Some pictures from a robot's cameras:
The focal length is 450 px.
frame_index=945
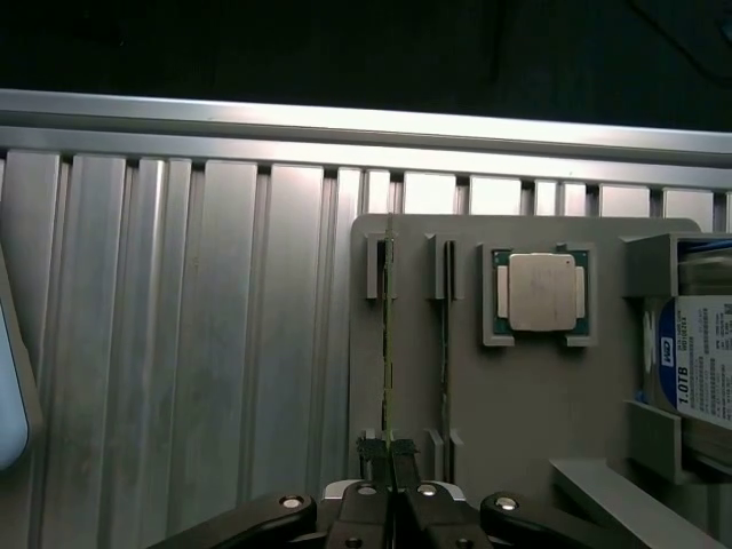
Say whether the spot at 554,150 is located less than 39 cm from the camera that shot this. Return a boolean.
True
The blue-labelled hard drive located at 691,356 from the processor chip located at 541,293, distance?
I'd say 7.6 cm.
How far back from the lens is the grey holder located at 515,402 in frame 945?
Close to 25.8 cm.
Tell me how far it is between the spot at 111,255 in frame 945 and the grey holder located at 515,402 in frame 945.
Estimated: 25.1 cm.
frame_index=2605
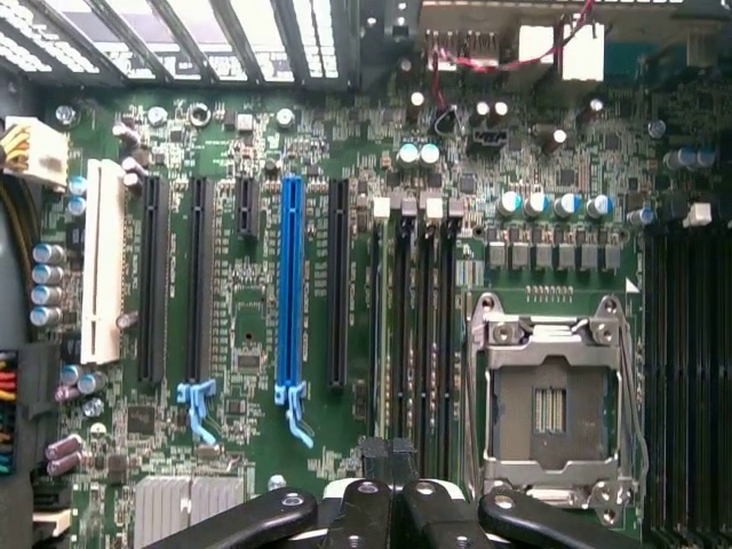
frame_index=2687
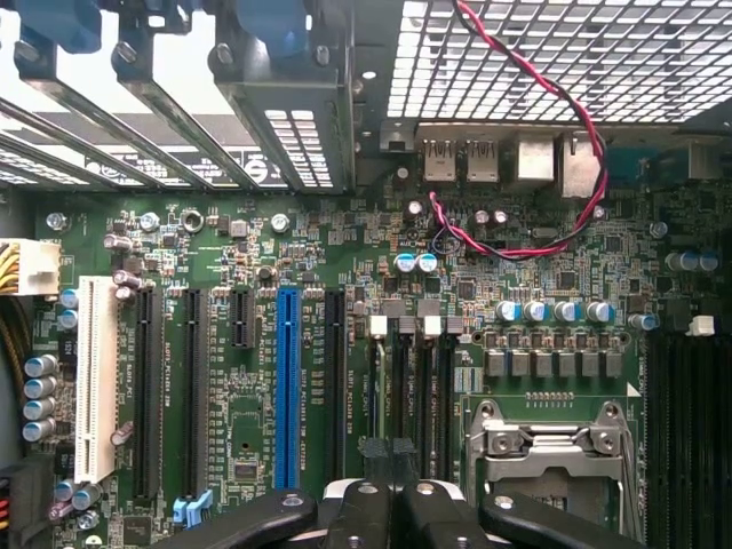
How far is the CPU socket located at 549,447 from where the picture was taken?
Roughly 19.4 cm from the viewpoint.
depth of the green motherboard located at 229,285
About 20.2 cm.
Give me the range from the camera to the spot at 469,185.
Roughly 19.7 cm from the viewpoint.
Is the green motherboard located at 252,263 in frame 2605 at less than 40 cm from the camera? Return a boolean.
True
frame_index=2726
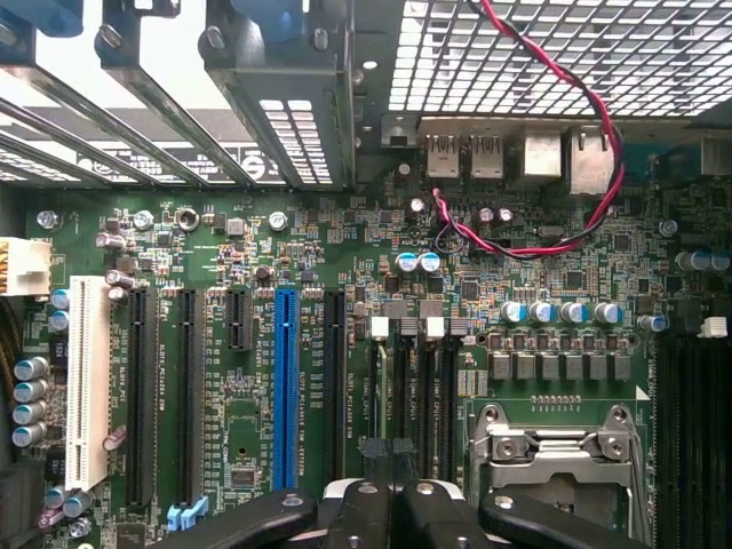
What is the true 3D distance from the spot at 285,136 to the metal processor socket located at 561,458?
Best guess: 16.7 cm.
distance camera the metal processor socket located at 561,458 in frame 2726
About 18.7 cm.
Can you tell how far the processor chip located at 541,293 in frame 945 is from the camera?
Maybe 24.9 cm.
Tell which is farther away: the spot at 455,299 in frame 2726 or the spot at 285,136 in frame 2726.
That would be the spot at 455,299 in frame 2726.
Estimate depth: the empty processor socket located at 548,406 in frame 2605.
Roughly 20.1 cm.
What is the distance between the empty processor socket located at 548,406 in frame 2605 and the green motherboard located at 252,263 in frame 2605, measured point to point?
Close to 14.8 cm.
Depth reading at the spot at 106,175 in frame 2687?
Around 18.3 cm.
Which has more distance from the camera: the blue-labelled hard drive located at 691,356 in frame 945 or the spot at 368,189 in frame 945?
The spot at 368,189 in frame 945, I'd say.
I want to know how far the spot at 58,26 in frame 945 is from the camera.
109.8 cm.
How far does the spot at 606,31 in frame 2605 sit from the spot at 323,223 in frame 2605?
Somewhere around 14.5 cm.
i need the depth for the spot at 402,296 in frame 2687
I'd estimate 20.2 cm.
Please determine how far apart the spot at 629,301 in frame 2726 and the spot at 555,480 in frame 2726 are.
It comes to 8.5 cm.
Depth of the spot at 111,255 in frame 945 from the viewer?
I'd estimate 26.5 cm.
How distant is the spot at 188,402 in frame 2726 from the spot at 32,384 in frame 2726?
roughly 6.5 cm
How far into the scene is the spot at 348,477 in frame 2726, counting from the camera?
Close to 19.4 cm.
